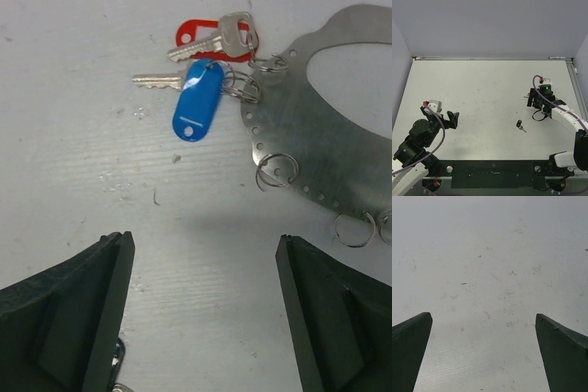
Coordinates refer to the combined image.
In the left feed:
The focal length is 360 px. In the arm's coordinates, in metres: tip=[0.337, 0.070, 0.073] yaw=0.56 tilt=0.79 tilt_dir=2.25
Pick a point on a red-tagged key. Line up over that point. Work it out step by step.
Red-tagged key: pixel (199, 33)
Where the gripper would land: (219, 214)
Offset right in the image ≈ -0.012 m
Offset up in the image ≈ 0.109 m
Image right, in the arm's axes = (cos(yaw), sin(yaw)) = (cos(0.56), sin(0.56)) = (0.847, 0.531)
Image up, in the arm's axes = (-sin(yaw), cos(yaw)) = (-0.531, 0.847)
Move = offset right · image right + offset up · image up = -0.012 · (0.847, 0.531) + 0.109 · (-0.531, 0.847) = (-0.068, 0.086) m
New position = tip + move = (0.337, 0.070) + (-0.068, 0.086) = (0.269, 0.156) m
Distance to move = √((-0.068)² + 0.086²) = 0.110 m
Lined up to begin with (within 0.02 m)? 0.110 ≥ 0.02, so no
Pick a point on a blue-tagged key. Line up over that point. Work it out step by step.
Blue-tagged key: pixel (199, 101)
Where the gripper would land: (219, 214)
Offset right in the image ≈ -0.011 m
Offset up in the image ≈ 0.068 m
Image right, in the arm's axes = (cos(yaw), sin(yaw)) = (cos(0.56), sin(0.56)) = (0.847, 0.531)
Image up, in the arm's axes = (-sin(yaw), cos(yaw)) = (-0.531, 0.847)
Move = offset right · image right + offset up · image up = -0.011 · (0.847, 0.531) + 0.068 · (-0.531, 0.847) = (-0.045, 0.052) m
New position = tip + move = (0.337, 0.070) + (-0.045, 0.052) = (0.292, 0.122) m
Distance to move = √((-0.045)² + 0.052²) = 0.069 m
Lined up to begin with (within 0.02 m)? 0.069 ≥ 0.02, so no
